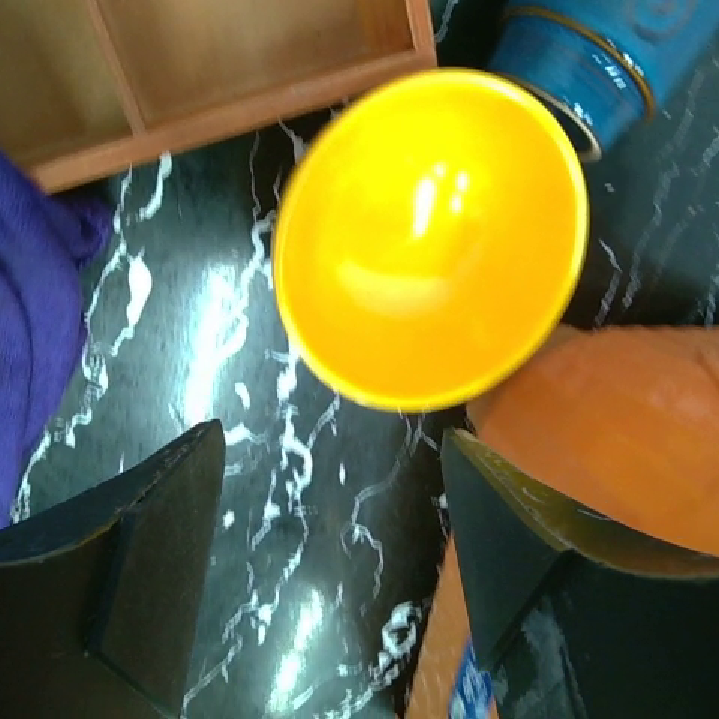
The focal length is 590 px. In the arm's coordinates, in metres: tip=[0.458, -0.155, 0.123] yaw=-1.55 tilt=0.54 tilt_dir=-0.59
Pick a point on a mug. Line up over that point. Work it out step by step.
Mug: pixel (602, 60)
Where the gripper would land: (254, 306)
Offset right in the picture ~ 0.100 m
Offset up in the picture ~ 0.092 m
Picture right, in the arm's axes = (cos(yaw), sin(yaw)) = (cos(-1.55), sin(-1.55)) = (0.021, -1.000)
Picture up, in the arm's axes = (-sin(yaw), cos(yaw)) = (1.000, 0.021)
Move = offset right * picture right + offset up * picture up = 0.100 * (0.021, -1.000) + 0.092 * (1.000, 0.021) = (0.094, -0.098) m
Target = tip + move = (0.458, -0.155) + (0.094, -0.098) = (0.552, -0.253) m
Length of the move = sqrt(0.094**2 + (-0.098)**2) = 0.136 m
Lined up to begin with (within 0.02 m)? 0.136 >= 0.02, so no
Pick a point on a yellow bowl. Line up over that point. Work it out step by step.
Yellow bowl: pixel (433, 220)
Where the gripper would land: (254, 306)
Offset right in the picture ~ 0.064 m
Offset up in the picture ~ 0.038 m
Picture right, in the arm's axes = (cos(yaw), sin(yaw)) = (cos(-1.55), sin(-1.55)) = (0.021, -1.000)
Picture up, in the arm's axes = (-sin(yaw), cos(yaw)) = (1.000, 0.021)
Move = offset right * picture right + offset up * picture up = 0.064 * (0.021, -1.000) + 0.038 * (1.000, 0.021) = (0.039, -0.063) m
Target = tip + move = (0.458, -0.155) + (0.039, -0.063) = (0.497, -0.218) m
Length of the move = sqrt(0.039**2 + (-0.063)**2) = 0.074 m
Lined up to begin with (within 0.02 m)? 0.074 >= 0.02, so no
